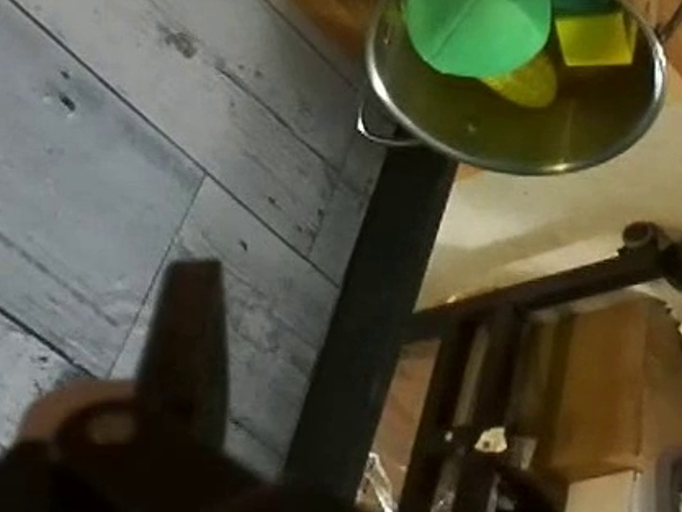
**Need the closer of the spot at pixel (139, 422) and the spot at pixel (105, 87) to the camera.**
Looks like the spot at pixel (139, 422).

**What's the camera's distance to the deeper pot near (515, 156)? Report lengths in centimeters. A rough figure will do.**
Its depth is about 54 centimeters.

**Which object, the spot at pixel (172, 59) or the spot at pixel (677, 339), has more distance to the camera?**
That's the spot at pixel (677, 339).

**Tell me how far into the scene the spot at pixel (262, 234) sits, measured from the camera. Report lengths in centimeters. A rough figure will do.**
Approximately 53 centimeters.

